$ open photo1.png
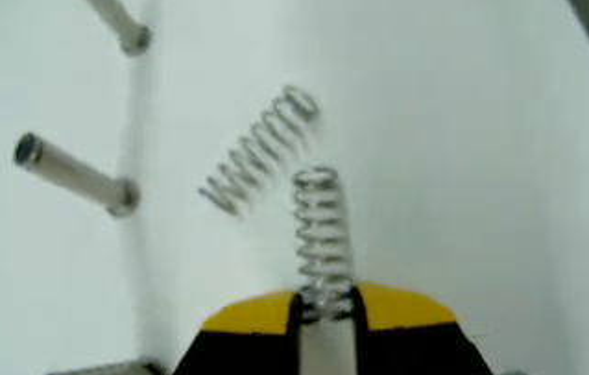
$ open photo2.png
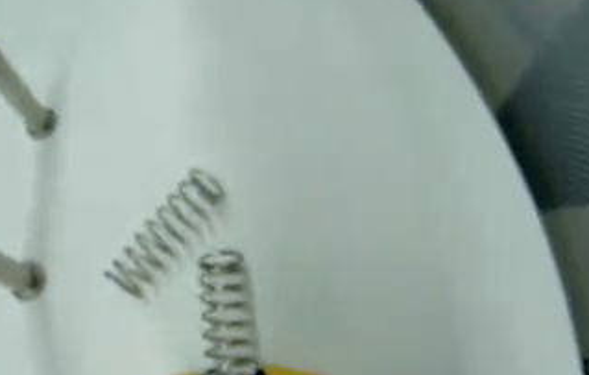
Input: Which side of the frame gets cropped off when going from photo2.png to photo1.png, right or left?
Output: Right.
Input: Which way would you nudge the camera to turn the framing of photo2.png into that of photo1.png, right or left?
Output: Left.
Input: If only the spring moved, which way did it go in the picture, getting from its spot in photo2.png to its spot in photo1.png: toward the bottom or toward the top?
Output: Toward the top.
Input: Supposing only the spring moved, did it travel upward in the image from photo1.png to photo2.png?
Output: No.
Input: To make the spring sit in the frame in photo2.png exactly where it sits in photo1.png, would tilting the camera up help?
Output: No.
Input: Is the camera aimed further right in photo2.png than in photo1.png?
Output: Yes.
